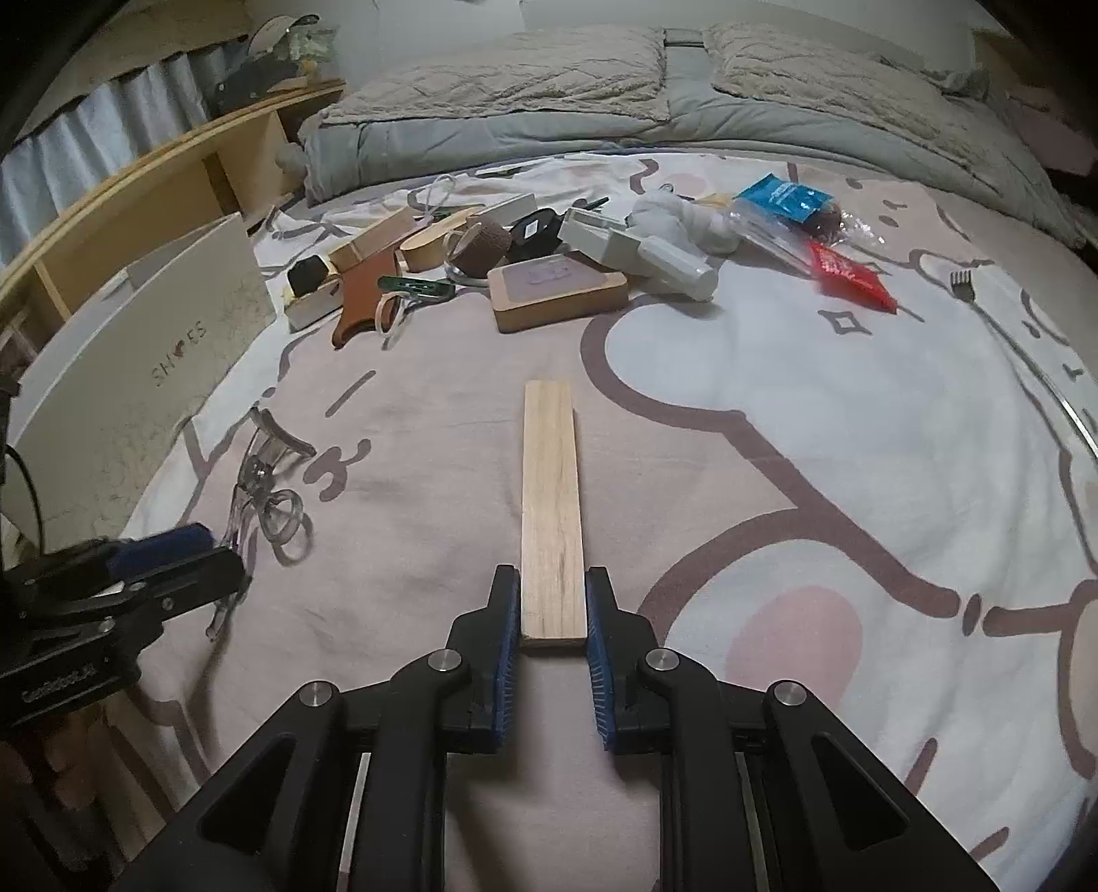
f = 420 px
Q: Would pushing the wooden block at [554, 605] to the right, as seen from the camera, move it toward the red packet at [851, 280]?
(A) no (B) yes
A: B
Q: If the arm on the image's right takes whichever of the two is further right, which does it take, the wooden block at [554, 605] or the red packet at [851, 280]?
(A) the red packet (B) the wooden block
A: A
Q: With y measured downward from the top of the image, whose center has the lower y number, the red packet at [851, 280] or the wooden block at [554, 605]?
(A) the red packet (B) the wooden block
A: A
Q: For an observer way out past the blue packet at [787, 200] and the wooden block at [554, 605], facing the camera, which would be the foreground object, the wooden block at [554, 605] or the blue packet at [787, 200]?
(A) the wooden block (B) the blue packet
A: B
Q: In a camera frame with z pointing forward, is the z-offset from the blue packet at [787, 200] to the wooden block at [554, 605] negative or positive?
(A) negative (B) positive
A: A
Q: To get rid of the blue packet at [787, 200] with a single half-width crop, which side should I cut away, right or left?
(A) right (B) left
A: A
